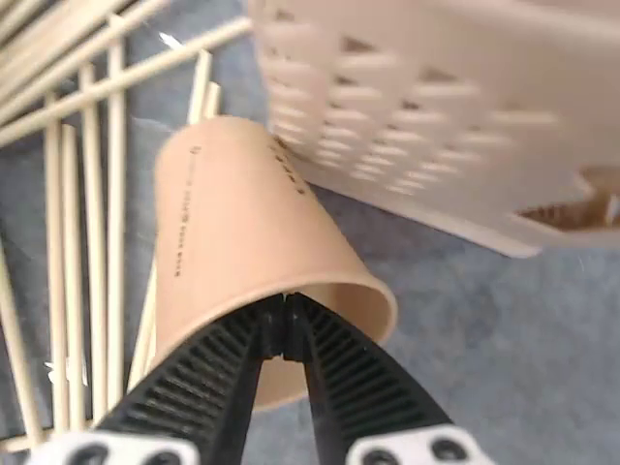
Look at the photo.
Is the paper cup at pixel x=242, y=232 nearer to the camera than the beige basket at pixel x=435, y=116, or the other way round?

The nearer one is the beige basket.

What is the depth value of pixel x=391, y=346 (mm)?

That's 208 mm.

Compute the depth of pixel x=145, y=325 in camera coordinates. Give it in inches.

Roughly 7.6 in.

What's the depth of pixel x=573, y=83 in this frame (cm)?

Maybe 7.1 cm.

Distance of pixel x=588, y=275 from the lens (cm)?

21.7 cm, roughly.

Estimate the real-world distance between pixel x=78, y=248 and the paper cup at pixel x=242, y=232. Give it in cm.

11.3 cm or so.

